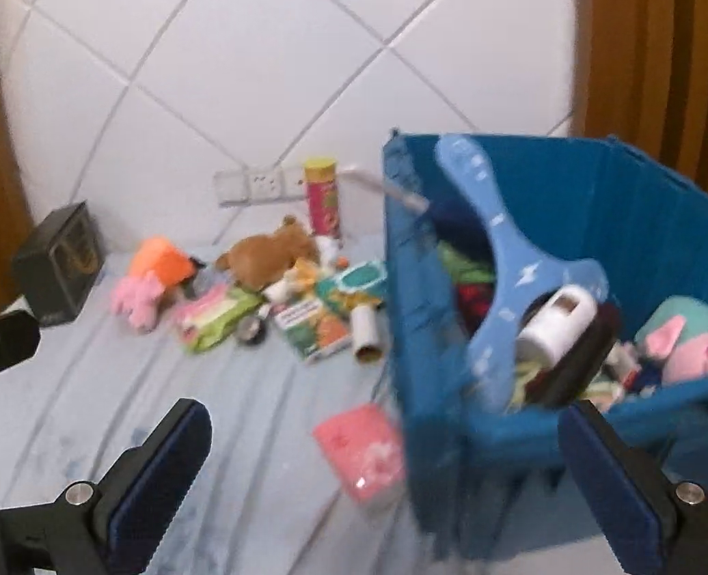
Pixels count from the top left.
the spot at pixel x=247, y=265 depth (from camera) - 75.3 centimetres
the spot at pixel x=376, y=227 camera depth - 101.6 centimetres
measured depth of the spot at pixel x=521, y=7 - 72.5 centimetres
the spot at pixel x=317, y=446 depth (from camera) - 51.4 centimetres
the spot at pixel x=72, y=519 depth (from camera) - 5.6 centimetres
